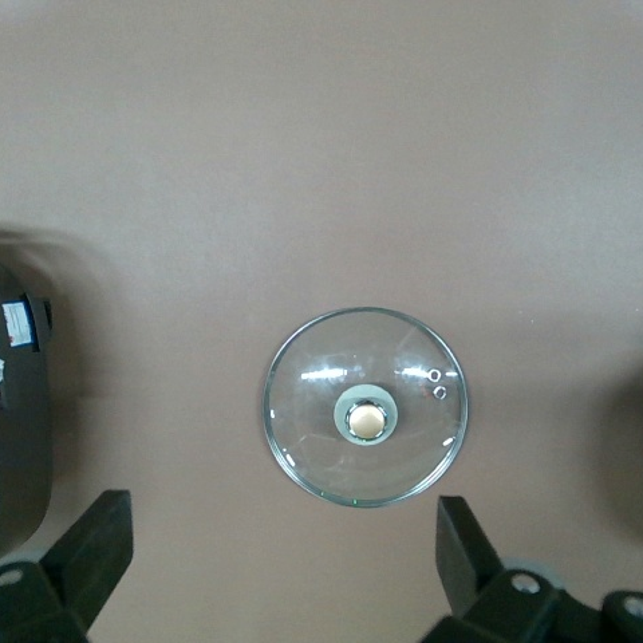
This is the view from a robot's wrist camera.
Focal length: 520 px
- Please say distance from gripper finger tip until the lid at [365, 398]. No need to be exact. Answer in a sentence.
- It's 0.41 m.
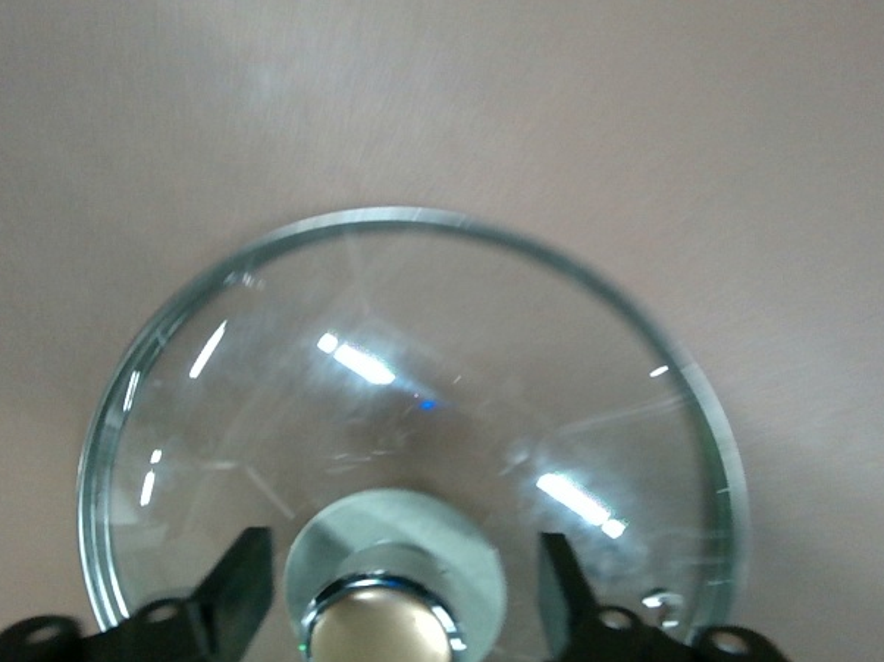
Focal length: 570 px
- Please say distance from gripper finger tip until the metallic knob at [379, 643]. No need to be exact. Answer in a sentence.
- It's 0.02 m.
